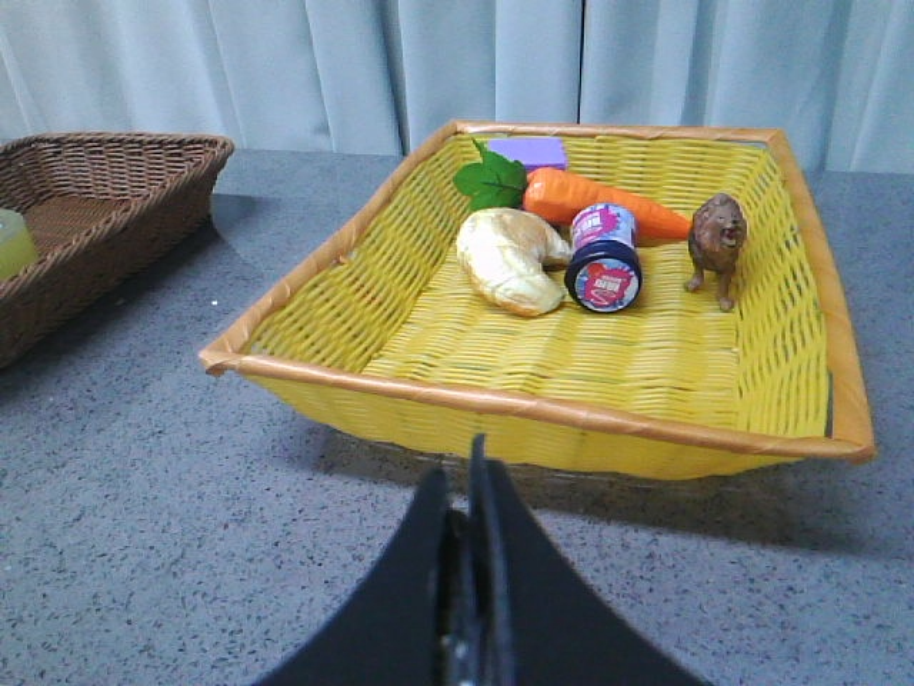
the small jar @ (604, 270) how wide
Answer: approximately 4 cm
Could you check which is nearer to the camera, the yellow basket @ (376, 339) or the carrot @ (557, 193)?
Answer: the yellow basket
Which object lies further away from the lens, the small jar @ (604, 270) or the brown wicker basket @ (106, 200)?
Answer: the brown wicker basket
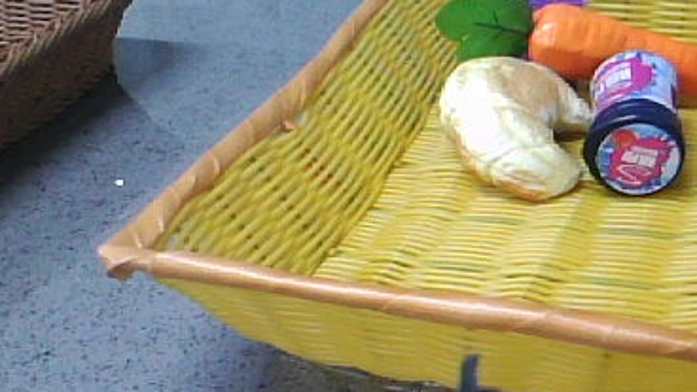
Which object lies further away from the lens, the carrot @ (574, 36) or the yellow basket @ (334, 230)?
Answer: the carrot
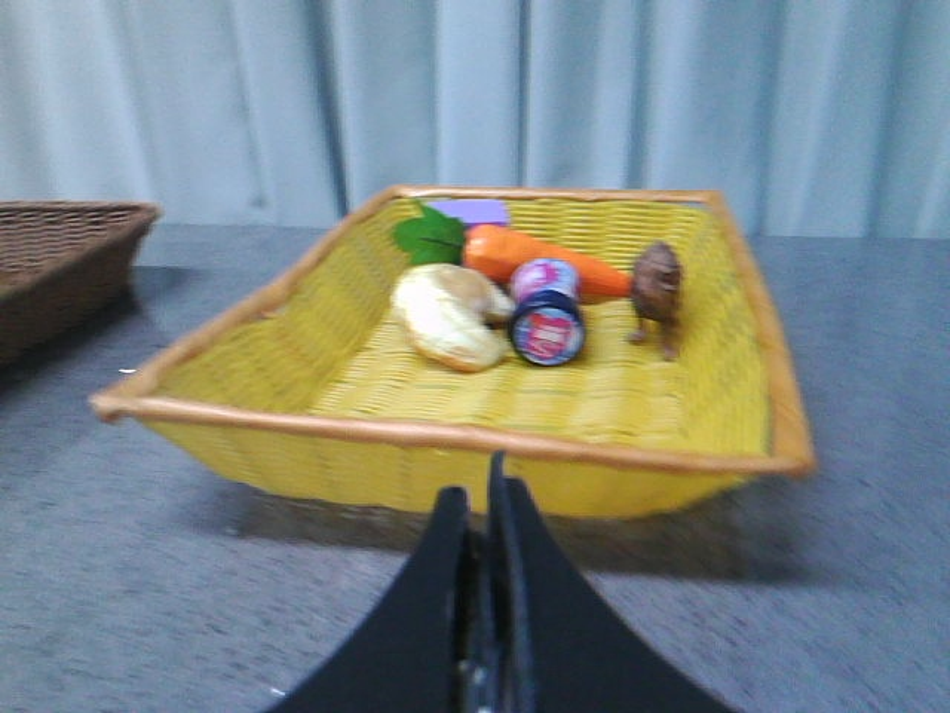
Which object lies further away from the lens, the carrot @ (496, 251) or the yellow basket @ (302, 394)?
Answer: the carrot
